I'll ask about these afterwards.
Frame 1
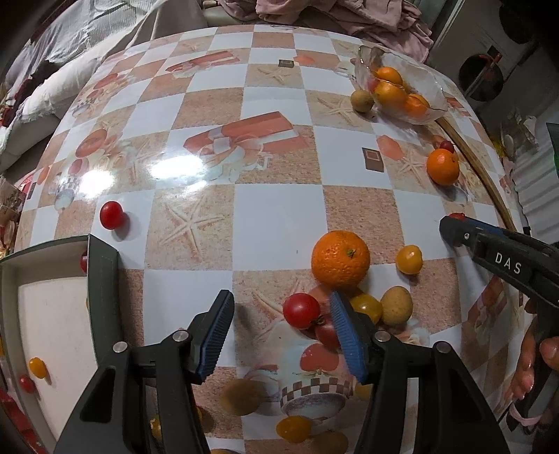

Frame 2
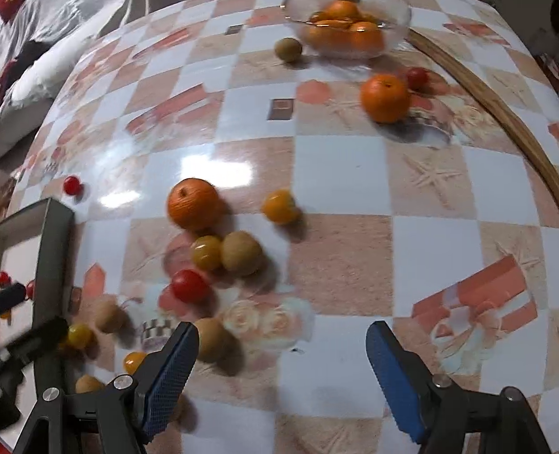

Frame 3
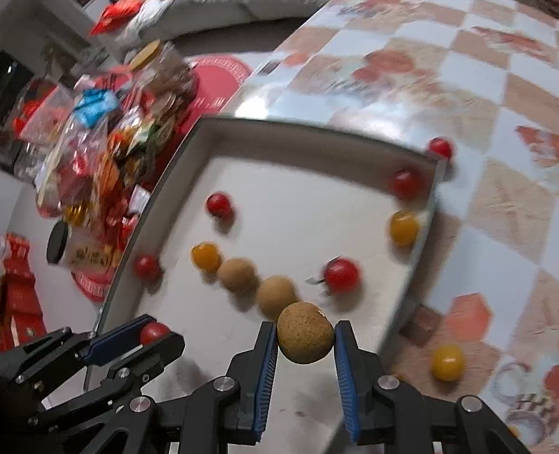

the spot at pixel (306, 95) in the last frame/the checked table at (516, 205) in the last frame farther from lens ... the spot at pixel (306, 95) in the last frame
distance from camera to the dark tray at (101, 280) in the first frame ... 0.103 metres
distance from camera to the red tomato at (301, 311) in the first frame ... 0.116 metres
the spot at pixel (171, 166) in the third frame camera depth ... 0.234 metres
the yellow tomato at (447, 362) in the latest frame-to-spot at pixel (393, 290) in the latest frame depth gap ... 0.038 metres
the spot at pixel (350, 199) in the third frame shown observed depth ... 0.191 metres
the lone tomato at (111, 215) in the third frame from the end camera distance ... 0.122 metres
